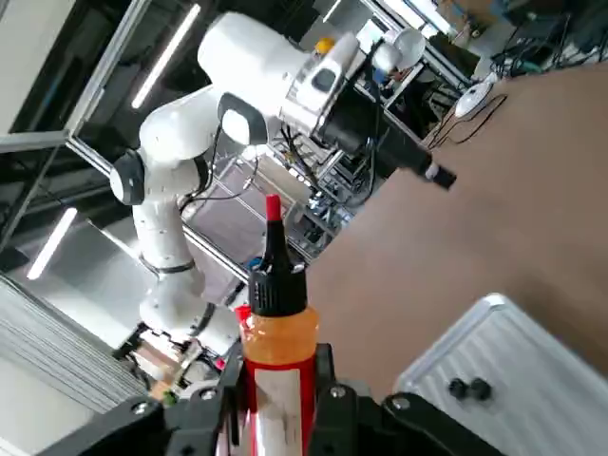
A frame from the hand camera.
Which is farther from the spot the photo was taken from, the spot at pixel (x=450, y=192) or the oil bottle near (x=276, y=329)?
spot at pixel (x=450, y=192)
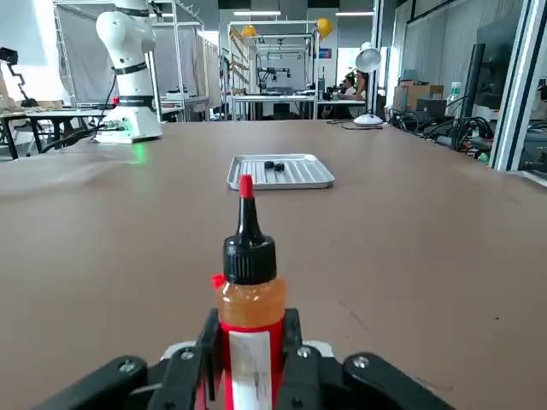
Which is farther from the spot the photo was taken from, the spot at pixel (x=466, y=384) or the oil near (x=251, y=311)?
spot at pixel (x=466, y=384)
